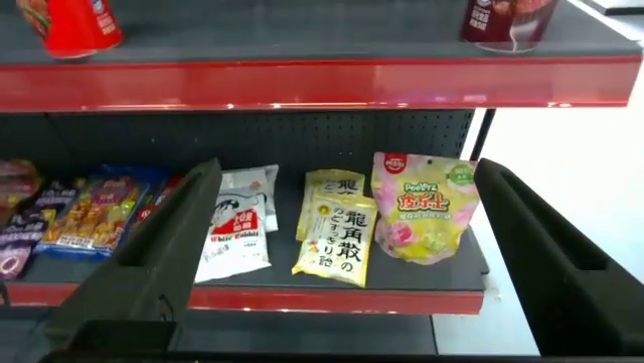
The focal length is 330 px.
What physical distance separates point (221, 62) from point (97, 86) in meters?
0.115

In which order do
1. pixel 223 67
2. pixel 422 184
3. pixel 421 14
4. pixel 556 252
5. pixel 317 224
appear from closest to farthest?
pixel 556 252 < pixel 223 67 < pixel 421 14 < pixel 422 184 < pixel 317 224

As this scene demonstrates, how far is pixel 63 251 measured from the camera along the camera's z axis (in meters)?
0.634

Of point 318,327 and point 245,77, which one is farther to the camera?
point 318,327

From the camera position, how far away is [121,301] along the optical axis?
6.8cm

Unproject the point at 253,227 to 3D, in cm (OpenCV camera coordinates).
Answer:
(-13.4, 8.5, 63.5)

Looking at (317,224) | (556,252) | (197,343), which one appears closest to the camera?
(556,252)

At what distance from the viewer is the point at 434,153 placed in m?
0.751

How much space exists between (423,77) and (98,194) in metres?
0.734

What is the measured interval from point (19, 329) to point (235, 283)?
841 millimetres

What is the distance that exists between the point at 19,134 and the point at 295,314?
0.809 meters

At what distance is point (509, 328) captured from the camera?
1.022 metres

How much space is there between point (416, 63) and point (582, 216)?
4.758 feet

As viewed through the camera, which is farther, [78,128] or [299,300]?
[78,128]

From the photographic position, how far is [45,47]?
12.37 inches

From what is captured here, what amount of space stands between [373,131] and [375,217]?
0.183 meters

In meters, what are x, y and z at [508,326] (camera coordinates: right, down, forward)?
(0.577, 0.444, 1.026)

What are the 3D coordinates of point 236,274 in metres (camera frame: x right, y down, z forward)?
(-0.156, 0.167, 0.602)

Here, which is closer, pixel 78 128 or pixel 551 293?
pixel 551 293

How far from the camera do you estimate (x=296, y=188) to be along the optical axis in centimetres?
75.1

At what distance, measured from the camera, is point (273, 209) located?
693mm

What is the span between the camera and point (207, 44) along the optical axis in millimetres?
304

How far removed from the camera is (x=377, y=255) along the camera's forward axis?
623mm
